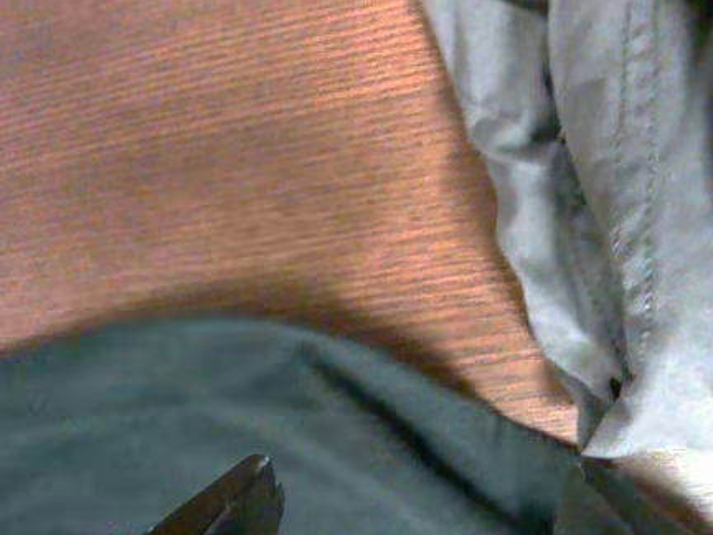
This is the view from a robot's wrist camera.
How far does the grey garment at 644,235 sit to either side of the jaws? In centimetres, please.
=> Right by 5.1 centimetres
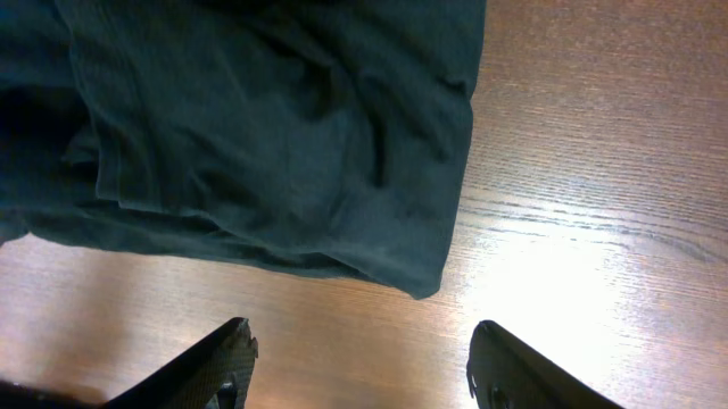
How far does the black garment at 243,136 sit to either side of the jaws? In centimetres, please.
=> Left by 6.7 centimetres
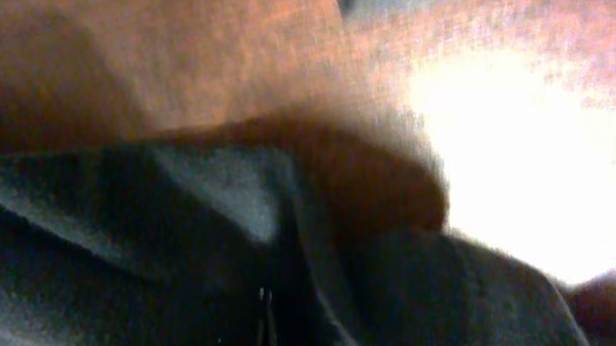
How far does the grey garment at 87,259 sit to either side of the jaws? In centimetres, please.
=> Left by 4.1 centimetres
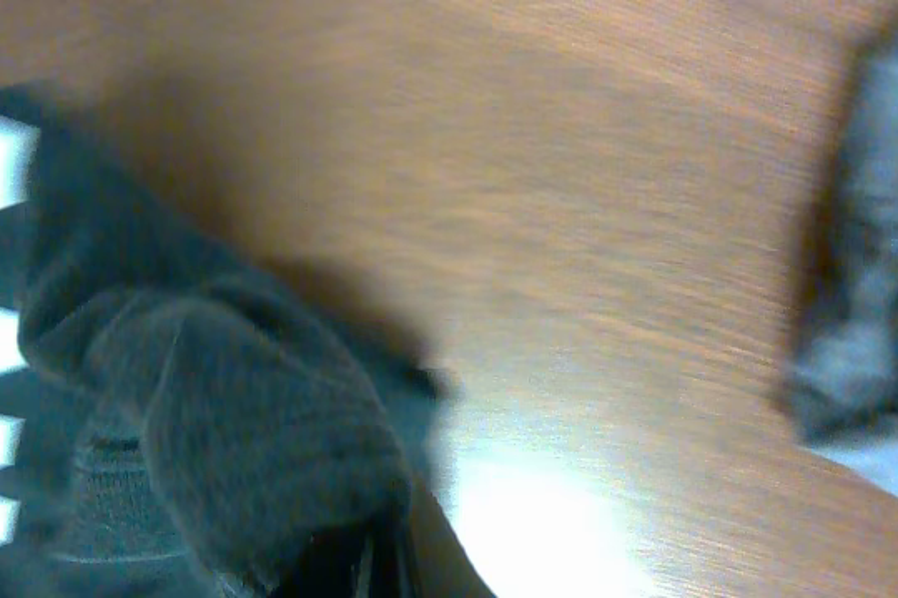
How far does the grey garment at 857,359 sit to either side of the jaws? In centimetres, please.
=> Right by 18.1 centimetres
